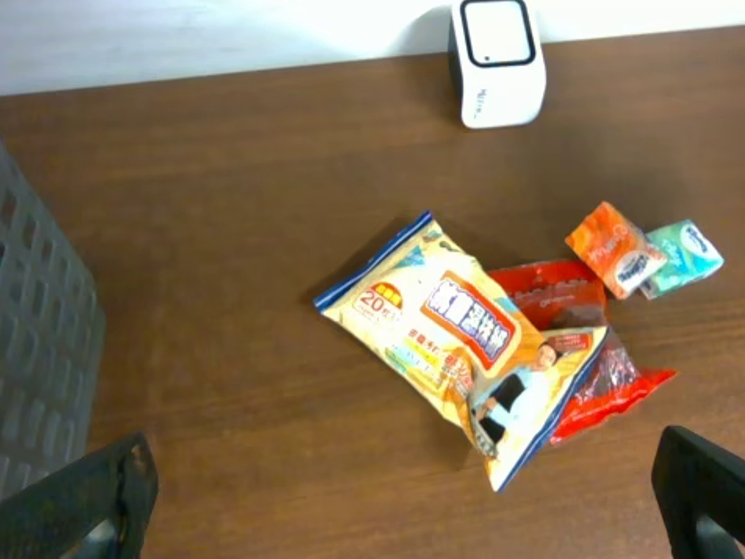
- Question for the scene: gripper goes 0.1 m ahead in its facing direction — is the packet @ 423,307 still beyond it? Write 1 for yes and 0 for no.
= 1
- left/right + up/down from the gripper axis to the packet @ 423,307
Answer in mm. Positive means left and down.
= -12, 128
